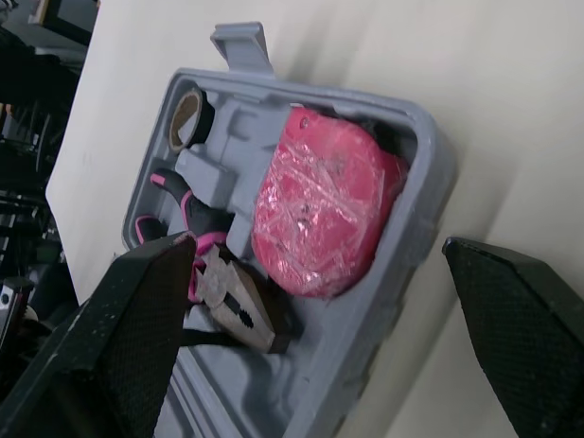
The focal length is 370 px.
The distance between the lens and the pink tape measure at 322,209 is 5 in.
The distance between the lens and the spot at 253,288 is 6 in.
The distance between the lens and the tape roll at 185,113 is 9 in.
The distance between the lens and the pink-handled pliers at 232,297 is 6 in.
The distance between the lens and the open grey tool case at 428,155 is 4 in.
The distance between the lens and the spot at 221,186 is 7 in.
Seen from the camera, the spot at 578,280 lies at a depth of 3 in.
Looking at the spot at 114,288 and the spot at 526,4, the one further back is the spot at 526,4.
